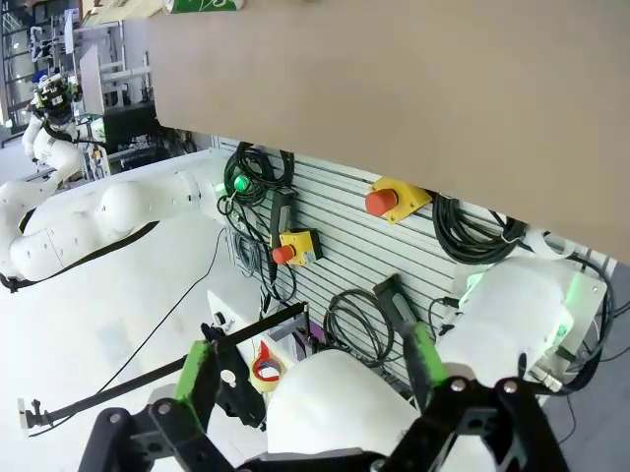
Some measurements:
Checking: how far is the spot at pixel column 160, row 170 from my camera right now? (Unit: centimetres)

Measured from the camera, the spot at pixel column 160, row 170 is 191.4 centimetres away.

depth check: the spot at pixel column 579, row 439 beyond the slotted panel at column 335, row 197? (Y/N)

Y.

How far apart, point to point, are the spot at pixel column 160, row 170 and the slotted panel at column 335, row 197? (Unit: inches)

Taking depth into account, the spot at pixel column 160, row 170 and the slotted panel at column 335, row 197 are 60.6 inches apart.

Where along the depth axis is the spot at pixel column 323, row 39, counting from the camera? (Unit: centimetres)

The spot at pixel column 323, row 39 sits 42.5 centimetres from the camera.

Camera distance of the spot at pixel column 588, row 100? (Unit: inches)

In camera coordinates, the spot at pixel column 588, row 100 has a depth of 9.0 inches.

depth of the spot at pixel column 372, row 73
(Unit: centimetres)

The z-distance from the camera to the spot at pixel column 372, row 73 is 39.4 centimetres.

